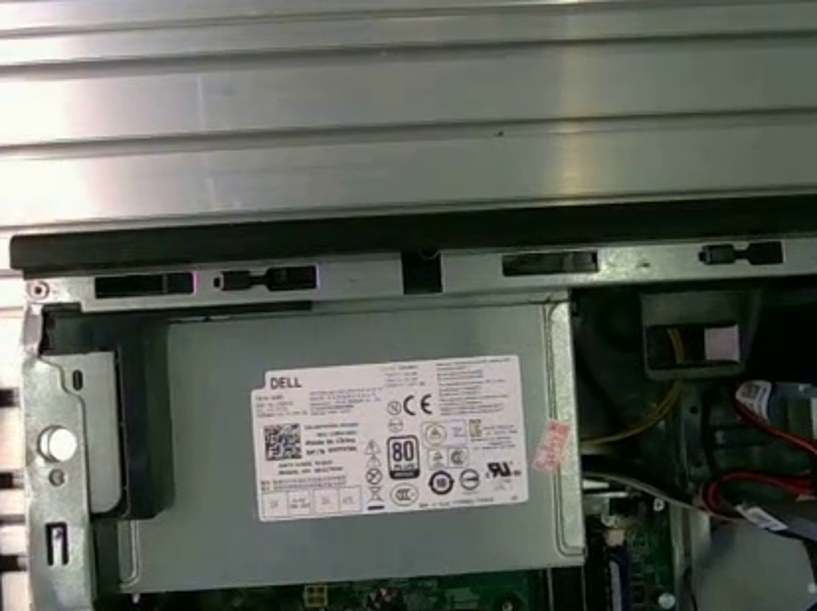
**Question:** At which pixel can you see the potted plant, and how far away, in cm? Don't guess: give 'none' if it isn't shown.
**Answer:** none

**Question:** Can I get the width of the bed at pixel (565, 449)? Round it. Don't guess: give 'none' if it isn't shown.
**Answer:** none

